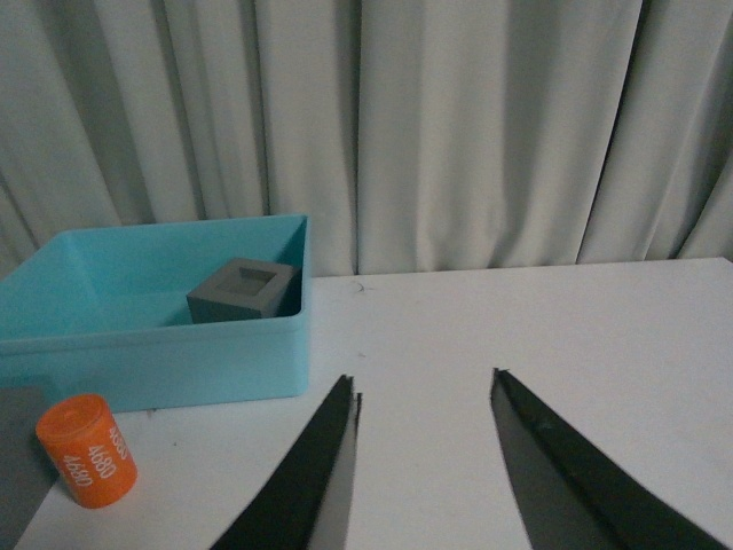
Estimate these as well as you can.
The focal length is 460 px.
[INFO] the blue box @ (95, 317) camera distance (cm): 59
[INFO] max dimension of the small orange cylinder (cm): 9
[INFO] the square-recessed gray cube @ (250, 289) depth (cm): 49
